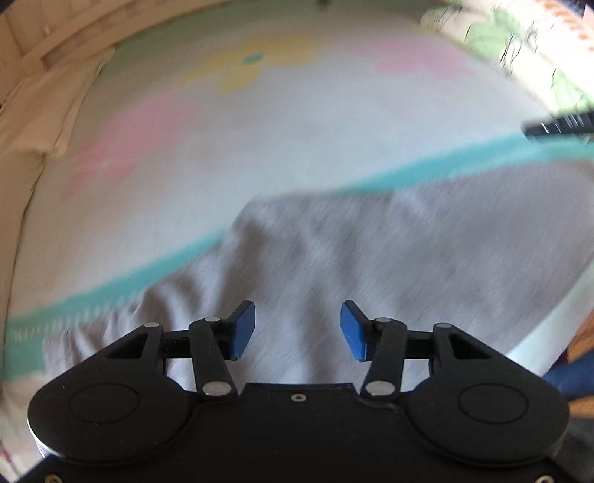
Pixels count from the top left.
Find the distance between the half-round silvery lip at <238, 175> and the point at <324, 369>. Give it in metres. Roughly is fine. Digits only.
no half-round silvery lip in this image
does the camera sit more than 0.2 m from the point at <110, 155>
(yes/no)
yes
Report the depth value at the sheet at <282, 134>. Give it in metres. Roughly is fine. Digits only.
0.34
